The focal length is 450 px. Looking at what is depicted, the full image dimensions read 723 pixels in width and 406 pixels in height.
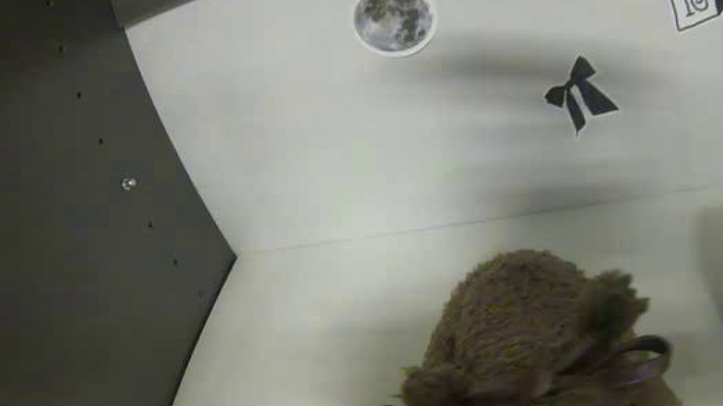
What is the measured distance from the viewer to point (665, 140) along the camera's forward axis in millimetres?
213

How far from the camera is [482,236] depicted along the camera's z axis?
0.862 feet

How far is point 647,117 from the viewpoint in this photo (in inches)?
8.16

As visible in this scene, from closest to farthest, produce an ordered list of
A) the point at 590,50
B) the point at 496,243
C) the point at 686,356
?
the point at 686,356 → the point at 590,50 → the point at 496,243

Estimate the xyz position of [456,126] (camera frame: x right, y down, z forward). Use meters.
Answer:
(0.050, -0.047, 0.233)

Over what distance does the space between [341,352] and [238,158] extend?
14.2 centimetres

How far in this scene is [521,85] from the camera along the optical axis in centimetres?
21.2

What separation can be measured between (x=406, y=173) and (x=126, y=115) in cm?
17.2

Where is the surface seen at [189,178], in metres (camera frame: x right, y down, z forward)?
(-0.117, -0.019, 0.283)

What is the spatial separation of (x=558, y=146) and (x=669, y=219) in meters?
0.09

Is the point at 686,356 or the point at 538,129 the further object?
the point at 538,129

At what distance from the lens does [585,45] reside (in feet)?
0.62

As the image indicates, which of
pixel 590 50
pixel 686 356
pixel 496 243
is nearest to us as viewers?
pixel 686 356

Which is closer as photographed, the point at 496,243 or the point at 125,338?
the point at 125,338

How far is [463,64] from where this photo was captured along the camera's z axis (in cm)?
21.0

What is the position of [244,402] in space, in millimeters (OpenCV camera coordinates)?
(-68, 115, 208)

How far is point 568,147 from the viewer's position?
0.751ft

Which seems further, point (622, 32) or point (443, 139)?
point (443, 139)

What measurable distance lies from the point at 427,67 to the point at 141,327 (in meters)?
0.21

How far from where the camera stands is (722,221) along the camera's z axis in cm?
20.4

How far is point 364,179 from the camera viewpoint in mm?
264

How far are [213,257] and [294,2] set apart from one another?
0.19 meters

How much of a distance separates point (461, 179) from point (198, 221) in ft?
0.57
